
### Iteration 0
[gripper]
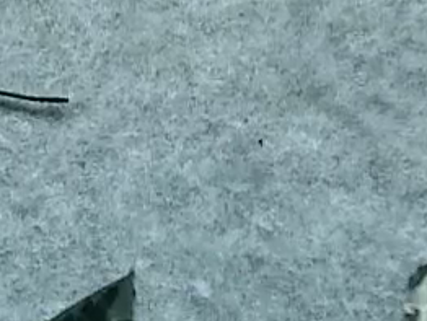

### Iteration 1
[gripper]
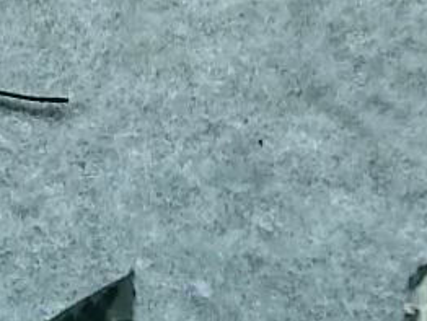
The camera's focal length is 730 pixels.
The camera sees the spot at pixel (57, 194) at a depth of 0.18m.
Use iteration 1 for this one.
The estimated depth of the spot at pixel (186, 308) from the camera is 0.17m.
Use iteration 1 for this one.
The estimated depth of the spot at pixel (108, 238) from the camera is 0.18m.
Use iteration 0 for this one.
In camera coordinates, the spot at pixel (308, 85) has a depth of 0.18m.
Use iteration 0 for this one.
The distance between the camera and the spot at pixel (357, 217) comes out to 0.17m.
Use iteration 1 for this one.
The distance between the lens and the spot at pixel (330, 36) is 0.18m.
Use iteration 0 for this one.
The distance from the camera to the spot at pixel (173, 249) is 0.18m.
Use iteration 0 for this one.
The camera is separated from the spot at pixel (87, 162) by 0.18m.
